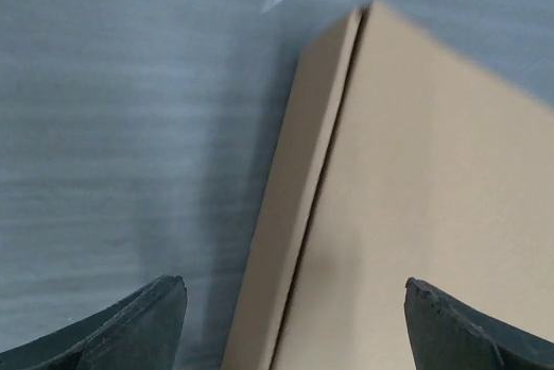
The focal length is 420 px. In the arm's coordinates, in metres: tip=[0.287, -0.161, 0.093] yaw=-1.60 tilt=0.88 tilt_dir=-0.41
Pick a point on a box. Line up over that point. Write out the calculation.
Box: pixel (419, 168)
Spot straight below the gripper: (267, 274)
Gap right in the image ≈ 0.070 m
Gap up in the image ≈ 0.045 m
Image right, in the arm's axes = (cos(yaw), sin(yaw)) = (cos(-1.60), sin(-1.60)) = (-0.029, -1.000)
Image up, in the arm's axes = (-sin(yaw), cos(yaw)) = (1.000, -0.029)
Move = gap right × image right + gap up × image up = 0.070 × (-0.029, -1.000) + 0.045 × (1.000, -0.029) = (0.043, -0.071) m
Goal = tip + move = (0.287, -0.161) + (0.043, -0.071) = (0.330, -0.232) m
Distance to move = √(0.043² + (-0.071)²) = 0.083 m
Already lined up (within 0.02 m)? 0.083 ≥ 0.02, so no
